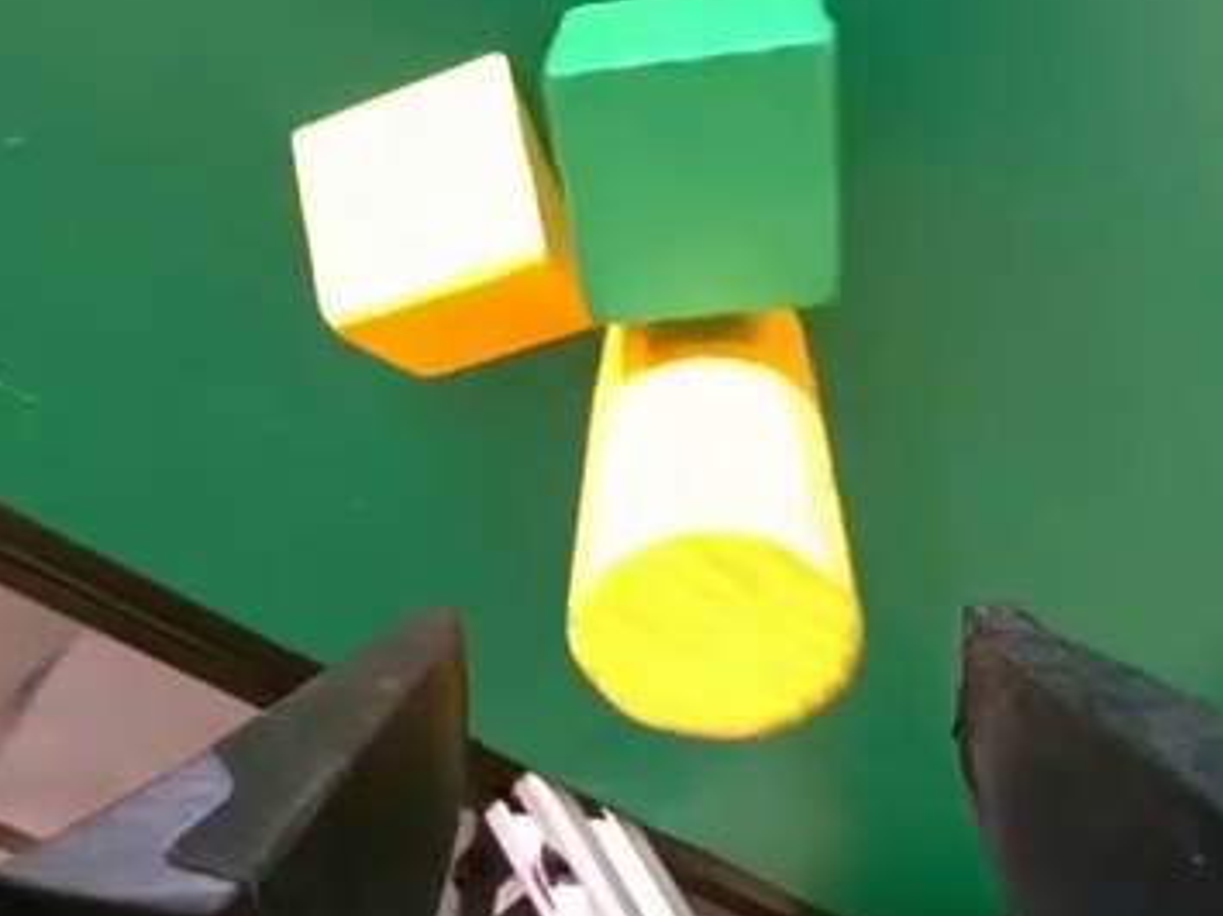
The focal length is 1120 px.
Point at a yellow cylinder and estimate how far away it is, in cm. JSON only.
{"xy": [704, 525], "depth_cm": 11.5}
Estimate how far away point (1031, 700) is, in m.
0.09
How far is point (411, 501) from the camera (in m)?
0.20
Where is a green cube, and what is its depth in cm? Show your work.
Location: (690, 146)
Edges: (556, 165), (837, 138)
Size in pixels = √((837 - 556)² + (165 - 138)²) = 282 px
Actual size ≈ 3.1 cm
Distance from the camera = focal length × actual size / size in pixels = 1120 × 3.1 / 282 = 12.3 cm
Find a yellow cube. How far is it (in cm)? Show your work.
Location: (428, 215)
Edges: (387, 96), (476, 364)
Size in pixels = √((476 - 387)² + (364 - 96)²) = 282 px
Actual size ≈ 3.8 cm
Distance from the camera = focal length × actual size / size in pixels = 1120 × 3.8 / 282 = 15.1 cm
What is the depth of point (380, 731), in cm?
7.8
